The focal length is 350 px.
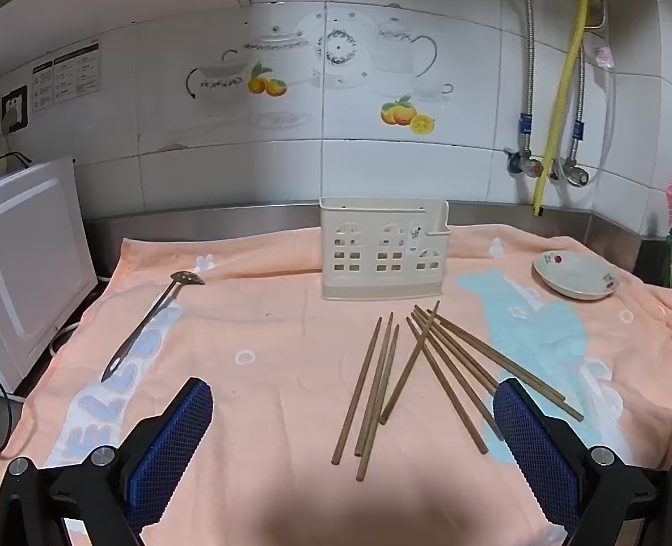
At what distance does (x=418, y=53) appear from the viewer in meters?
0.512

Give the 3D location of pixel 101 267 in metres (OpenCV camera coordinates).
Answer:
(-0.462, -0.014, 0.576)

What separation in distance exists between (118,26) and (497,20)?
2.277 feet

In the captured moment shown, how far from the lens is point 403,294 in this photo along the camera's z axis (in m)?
0.533

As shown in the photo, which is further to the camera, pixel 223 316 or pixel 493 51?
pixel 493 51

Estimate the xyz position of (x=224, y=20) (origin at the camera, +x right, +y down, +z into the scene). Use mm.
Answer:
(-191, -420, 447)

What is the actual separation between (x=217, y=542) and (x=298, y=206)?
506 mm

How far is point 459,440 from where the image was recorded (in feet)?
0.958

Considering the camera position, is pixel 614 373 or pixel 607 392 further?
pixel 614 373

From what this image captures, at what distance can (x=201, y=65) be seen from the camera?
1.568 ft

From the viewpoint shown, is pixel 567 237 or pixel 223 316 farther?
pixel 567 237

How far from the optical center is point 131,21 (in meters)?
0.402

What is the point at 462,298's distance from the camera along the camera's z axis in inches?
21.26

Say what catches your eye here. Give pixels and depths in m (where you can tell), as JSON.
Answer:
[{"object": "cream utensil holder", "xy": [382, 249], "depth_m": 0.496}, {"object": "metal spoon", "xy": [123, 350], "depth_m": 0.388}, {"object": "white microwave", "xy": [4, 269]}, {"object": "peach towel", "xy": [259, 348], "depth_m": 0.420}, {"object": "small white dish", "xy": [577, 275], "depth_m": 0.589}]

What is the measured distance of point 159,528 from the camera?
0.197 meters

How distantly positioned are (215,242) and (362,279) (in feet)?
0.883

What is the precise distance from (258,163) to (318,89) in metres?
0.161

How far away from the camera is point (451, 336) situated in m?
0.438
